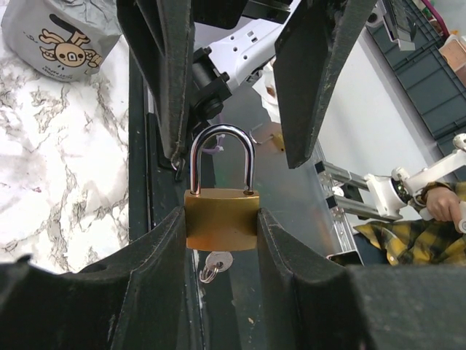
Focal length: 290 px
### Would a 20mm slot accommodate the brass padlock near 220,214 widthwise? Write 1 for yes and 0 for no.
0

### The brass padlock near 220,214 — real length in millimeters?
Around 63mm

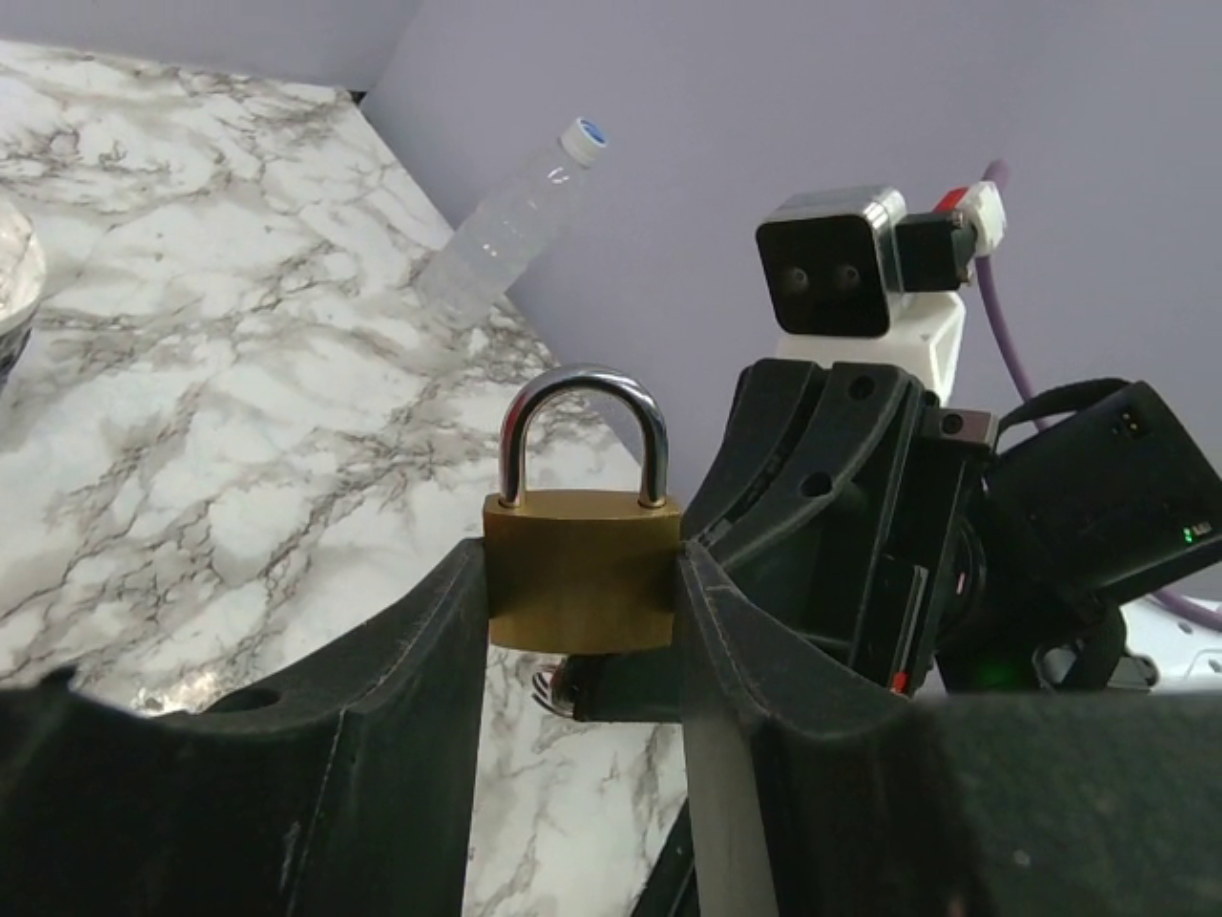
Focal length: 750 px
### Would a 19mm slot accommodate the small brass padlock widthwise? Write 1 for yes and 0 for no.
0

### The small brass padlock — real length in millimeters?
Around 54mm

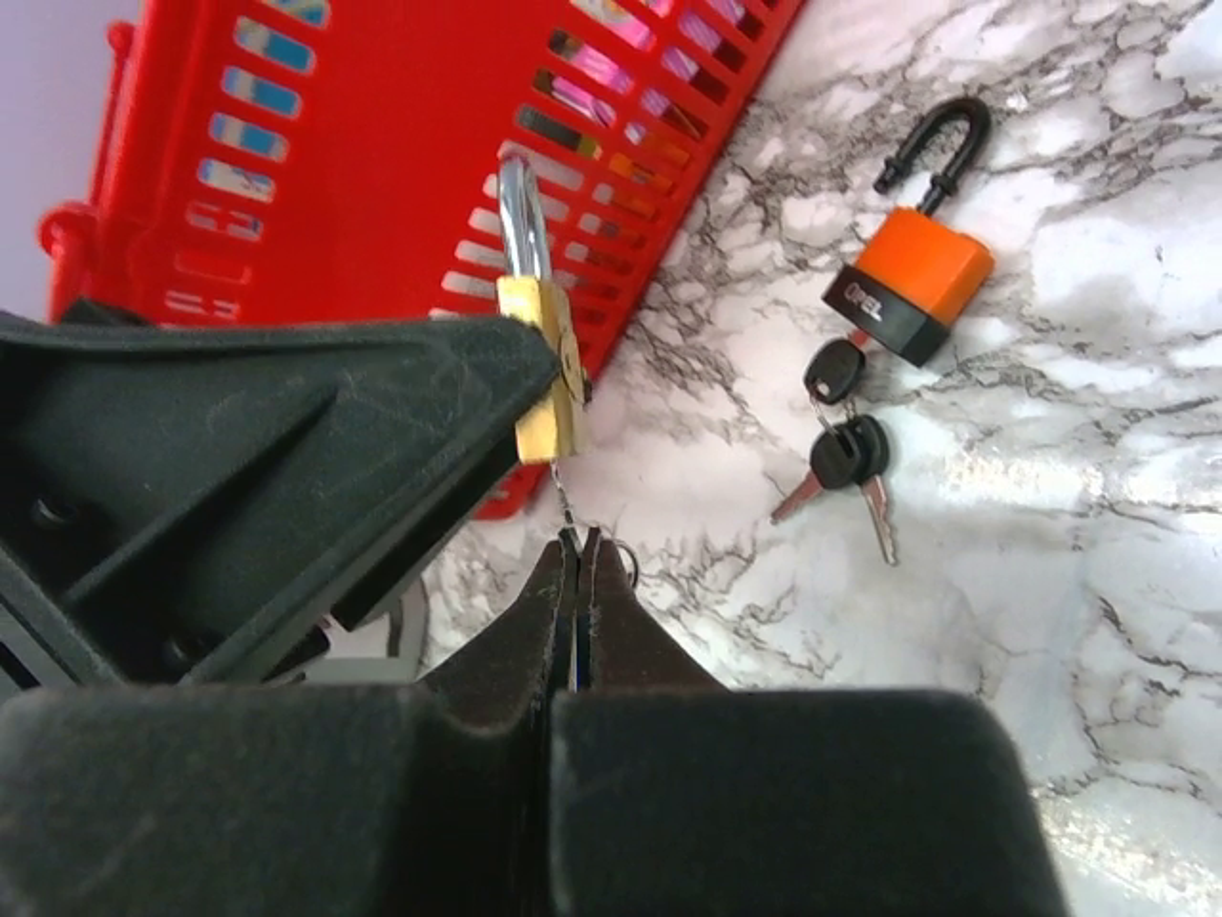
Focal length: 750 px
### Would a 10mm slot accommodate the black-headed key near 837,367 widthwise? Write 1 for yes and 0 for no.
0

